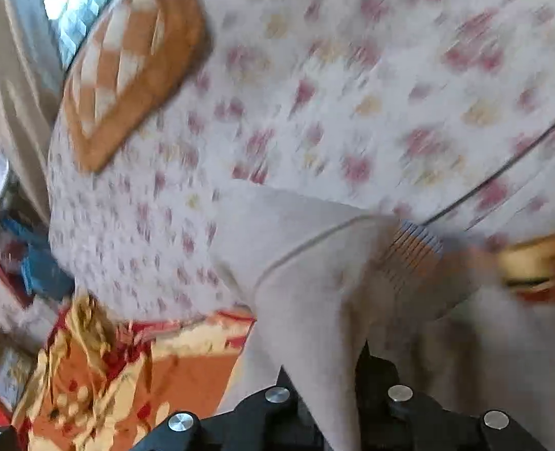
> What distance is the spot at (130, 390) from the camera at? Use m. A rough figure will do. Just the number.
0.42
> how far between the spot at (130, 390) and the spot at (178, 80)
Use m. A rough figure will do. Just the number.
0.46
> The spot at (510, 28) nearer to the lens than the spot at (188, 90)?
Yes
> If you stretched a string from the spot at (157, 209) straight to the spot at (510, 28), how long would it be? Use m. A rough figure will do. Just the number.
0.49
> In this picture, how far from the camera is the spot at (157, 376)? Use m. A rough figure will do. Just the number.
0.40
> which is deeper the spot at (157, 209) or the spot at (178, 80)
spot at (157, 209)
> Compute the depth of the spot at (323, 406) in camera coordinates. Use m. A rough figure will do. Just the number.
0.07
